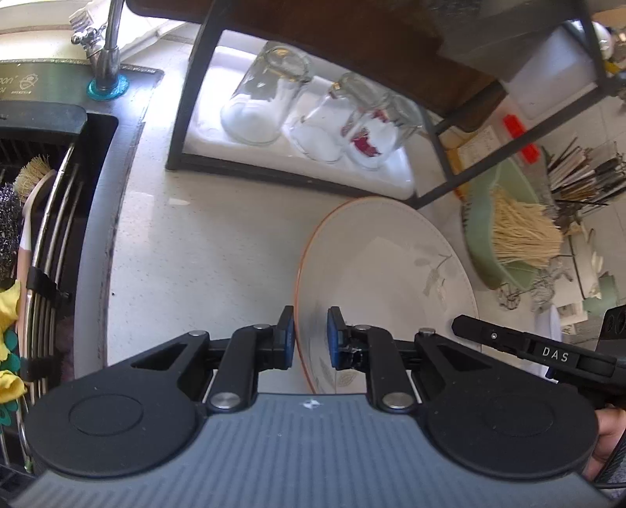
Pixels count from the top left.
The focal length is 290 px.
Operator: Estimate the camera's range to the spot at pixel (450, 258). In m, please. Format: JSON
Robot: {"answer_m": 0.226}
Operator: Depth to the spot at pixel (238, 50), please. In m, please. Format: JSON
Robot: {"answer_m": 0.274}
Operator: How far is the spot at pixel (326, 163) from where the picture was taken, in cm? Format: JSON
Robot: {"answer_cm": 28.8}
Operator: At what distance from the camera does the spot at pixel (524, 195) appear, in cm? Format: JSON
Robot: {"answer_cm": 29.7}
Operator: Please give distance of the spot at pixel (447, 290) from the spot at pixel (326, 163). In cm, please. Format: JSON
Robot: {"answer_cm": 16.7}
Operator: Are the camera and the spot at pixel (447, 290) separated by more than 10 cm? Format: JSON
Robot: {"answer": true}
